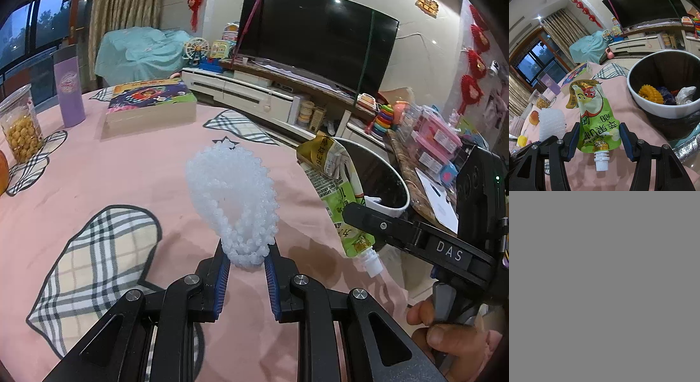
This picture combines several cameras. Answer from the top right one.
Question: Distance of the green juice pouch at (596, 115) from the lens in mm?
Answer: The green juice pouch at (596, 115) sits about 111 millimeters away.

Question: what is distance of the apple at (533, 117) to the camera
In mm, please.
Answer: Approximately 412 millimeters.

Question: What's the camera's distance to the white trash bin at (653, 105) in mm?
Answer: The depth is 119 millimeters.

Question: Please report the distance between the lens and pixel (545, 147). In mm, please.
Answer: It's 60 millimeters away.

